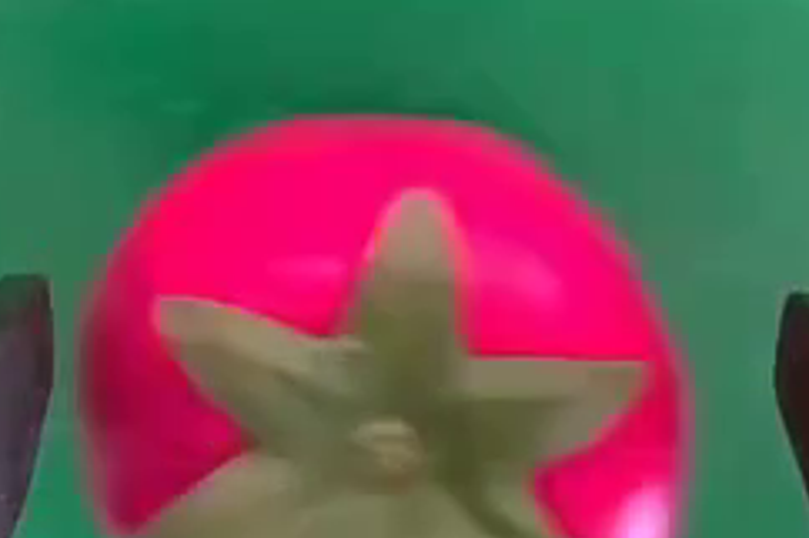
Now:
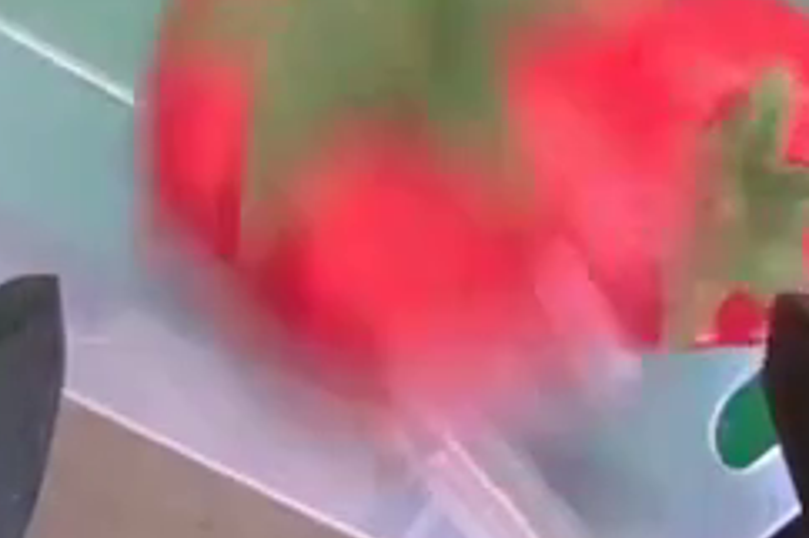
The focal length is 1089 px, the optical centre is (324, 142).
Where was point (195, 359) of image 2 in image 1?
out of view
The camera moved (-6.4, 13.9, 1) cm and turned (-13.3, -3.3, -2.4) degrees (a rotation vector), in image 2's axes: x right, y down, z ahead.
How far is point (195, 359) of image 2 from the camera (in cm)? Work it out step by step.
Match in image 1: out of view, so can't triangulate
Estimated depth: about 20.8 cm
